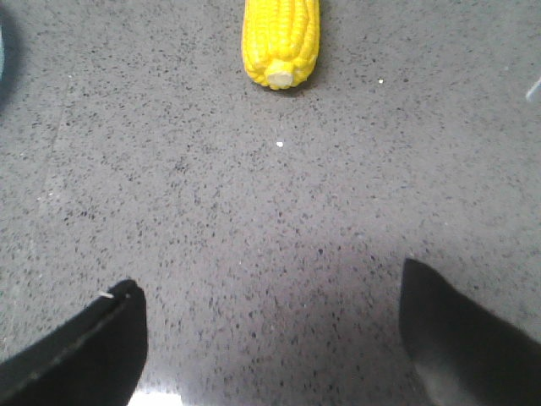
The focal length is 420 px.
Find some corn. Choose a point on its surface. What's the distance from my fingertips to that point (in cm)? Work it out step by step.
Where the fingertips would meet: pixel (278, 307), depth ≈ 11.7 cm
Corn: pixel (281, 29), depth ≈ 25.5 cm
Forward = object depth − fingertip depth = 25.5 − 11.7 = 13.8 cm
Right of the fingertips ≈ 0.5 cm
Down from the fingertips ≈ -13.2 cm
Total distance = √(forward² + right² + down²) = √(13.8² + 0.5² + (-13.2)²) = 19.1 cm
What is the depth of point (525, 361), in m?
0.071
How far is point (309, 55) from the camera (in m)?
0.260
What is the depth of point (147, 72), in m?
0.296
